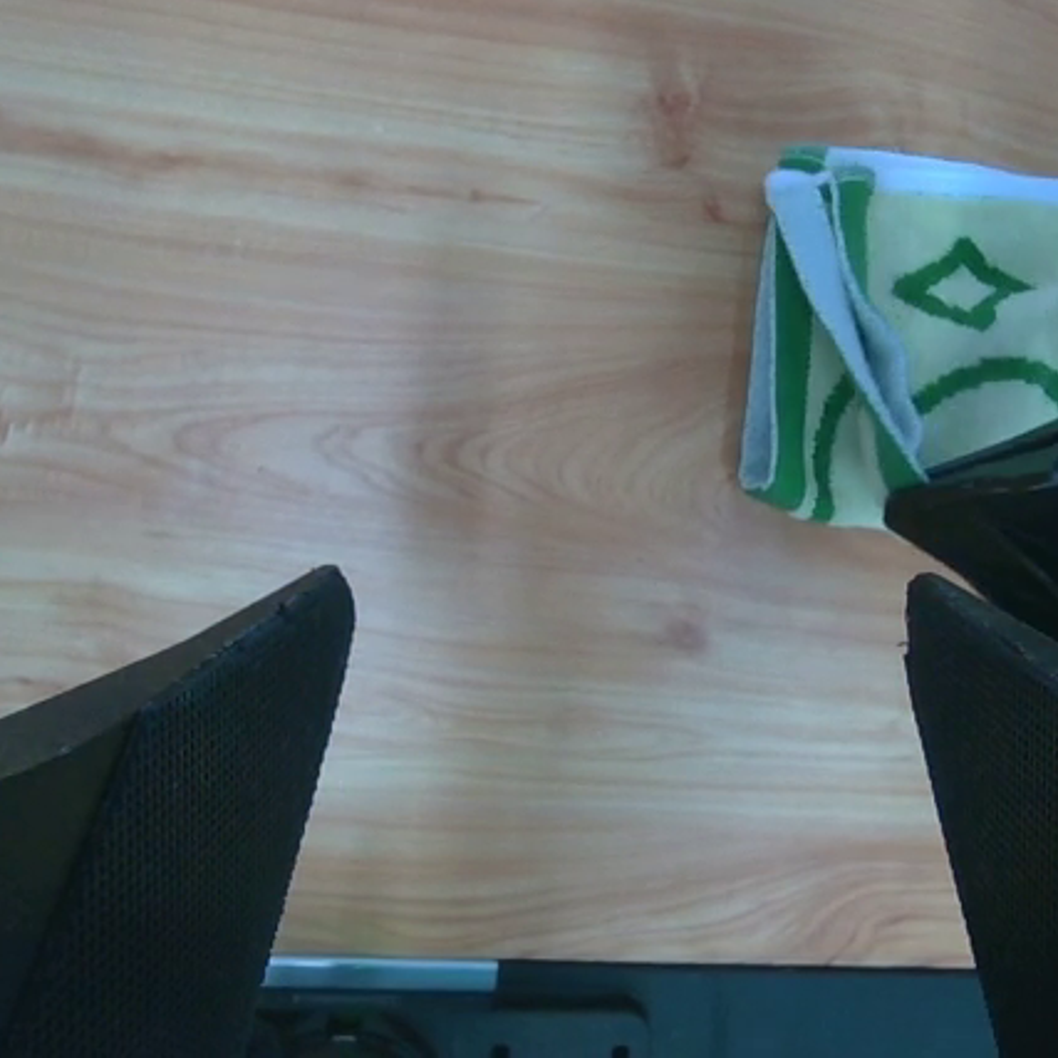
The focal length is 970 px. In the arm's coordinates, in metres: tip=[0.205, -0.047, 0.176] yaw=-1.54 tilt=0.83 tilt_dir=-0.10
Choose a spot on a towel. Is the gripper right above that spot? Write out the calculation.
Towel: pixel (950, 303)
Where the gripper would land: (558, 511)
Offset right in the image ≈ 0.127 m
Offset up in the image ≈ 0.069 m
Image right, in the arm's axes = (cos(yaw), sin(yaw)) = (cos(-1.54), sin(-1.54)) = (0.031, -1.000)
Image up, in the arm's axes = (-sin(yaw), cos(yaw)) = (1.000, 0.031)
Move = offset right × image right + offset up × image up = 0.127 × (0.031, -1.000) + 0.069 × (1.000, 0.031) = (0.073, -0.125) m
New position = tip + move = (0.205, -0.047) + (0.073, -0.125) = (0.278, -0.172) m
Distance to move = √(0.073² + (-0.125)²) = 0.145 m
Lined up (within 0.02 m)? 0.145 ≥ 0.02, so no
